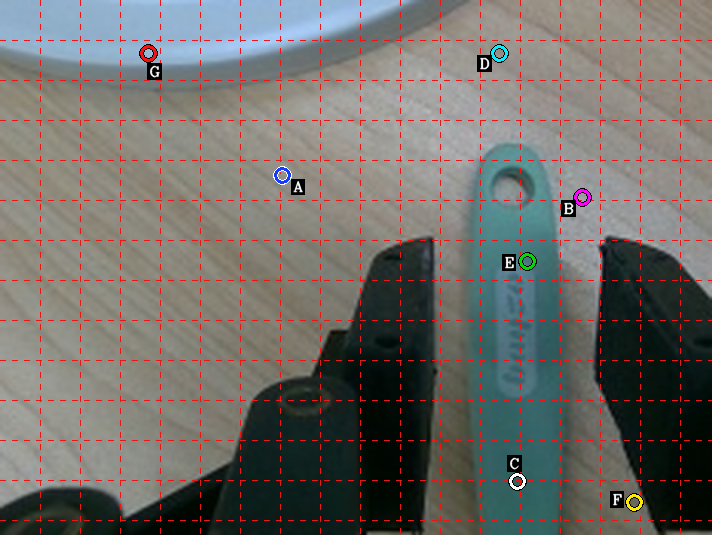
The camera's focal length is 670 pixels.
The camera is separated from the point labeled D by 0.13 m.
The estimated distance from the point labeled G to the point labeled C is 0.10 m.
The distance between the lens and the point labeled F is 0.12 m.
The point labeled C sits 0.12 m from the camera.
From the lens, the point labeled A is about 0.13 m away.
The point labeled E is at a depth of 0.12 m.
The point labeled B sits 0.12 m from the camera.
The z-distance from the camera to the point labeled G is 0.13 m.
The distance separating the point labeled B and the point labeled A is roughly 0.06 m.
